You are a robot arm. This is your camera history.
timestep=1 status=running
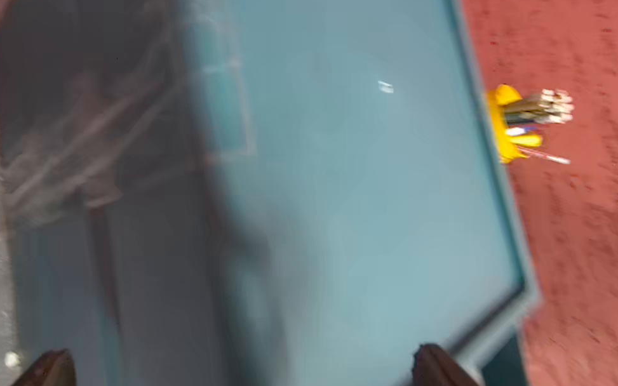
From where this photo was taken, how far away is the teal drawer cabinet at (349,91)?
0.156 m
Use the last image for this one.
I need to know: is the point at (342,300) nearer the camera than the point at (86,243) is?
yes
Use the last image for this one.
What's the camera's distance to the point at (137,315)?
0.136 m
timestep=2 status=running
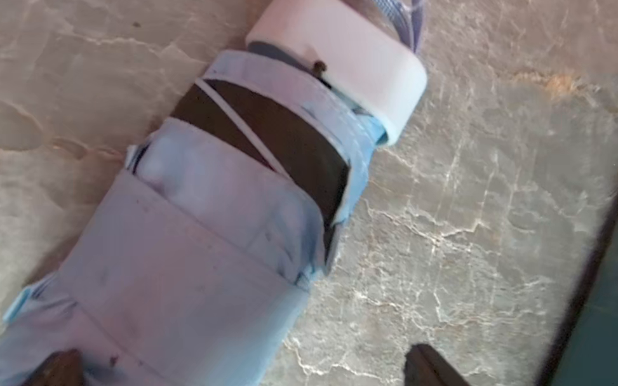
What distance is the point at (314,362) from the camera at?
0.174 m
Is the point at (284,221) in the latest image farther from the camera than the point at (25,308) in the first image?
no
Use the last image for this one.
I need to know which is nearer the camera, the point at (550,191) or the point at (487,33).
the point at (487,33)
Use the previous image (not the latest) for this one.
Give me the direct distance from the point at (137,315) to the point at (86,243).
0.043 m
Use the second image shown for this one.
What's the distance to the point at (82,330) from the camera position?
0.095 m
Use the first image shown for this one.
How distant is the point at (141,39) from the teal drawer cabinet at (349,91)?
0.075 m
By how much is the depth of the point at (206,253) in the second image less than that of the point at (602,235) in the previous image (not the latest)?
0.595 m
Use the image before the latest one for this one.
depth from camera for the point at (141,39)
0.117 m
